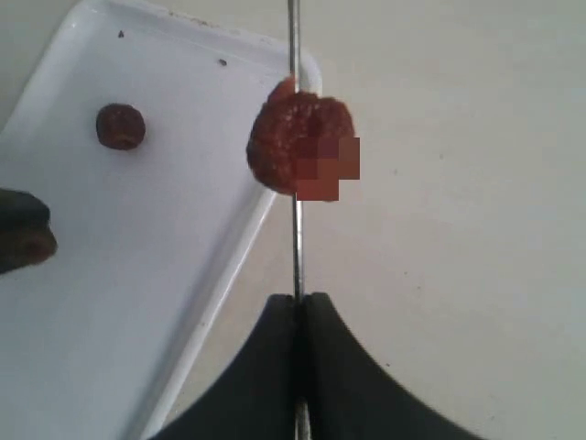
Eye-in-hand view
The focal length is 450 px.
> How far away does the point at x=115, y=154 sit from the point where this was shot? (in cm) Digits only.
26.2
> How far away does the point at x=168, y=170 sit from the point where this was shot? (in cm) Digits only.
24.7
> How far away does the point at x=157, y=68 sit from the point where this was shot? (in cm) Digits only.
26.8
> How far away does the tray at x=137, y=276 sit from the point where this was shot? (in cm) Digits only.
23.8
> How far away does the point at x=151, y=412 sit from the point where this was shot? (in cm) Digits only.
21.5
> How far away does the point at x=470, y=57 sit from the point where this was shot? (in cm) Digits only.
20.7
